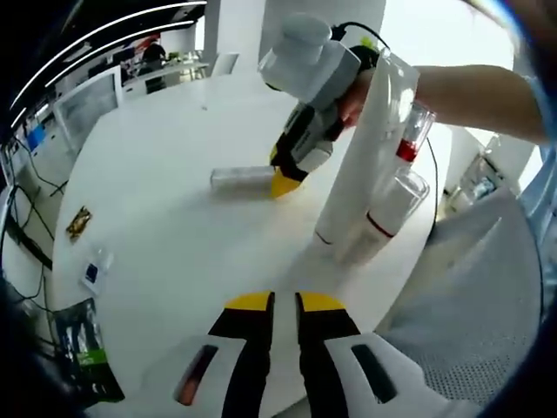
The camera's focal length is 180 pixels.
what depth is the spot at column 387, row 138 at
Answer in cm.

8.6 centimetres

Who's closer to the camera, the spot at column 202, row 314 or the spot at column 404, row 246?

the spot at column 202, row 314

Which would the camera see as farther away: the spot at column 329, row 130 or the spot at column 154, row 146?

the spot at column 154, row 146

For the log: distance between the spot at column 202, row 314 and the spot at column 404, row 246 in cm?

25.3 centimetres

In the actual world, the spot at column 329, row 130 is how far from the spot at column 408, row 97 in cm?

8.3 centimetres

How far would I have to move to get from the spot at column 251, row 218 to the spot at column 387, row 138 in a straight line in cm?

16.7 centimetres

Pick the nearer of the spot at column 251, row 218 and the spot at column 408, row 97.

the spot at column 408, row 97

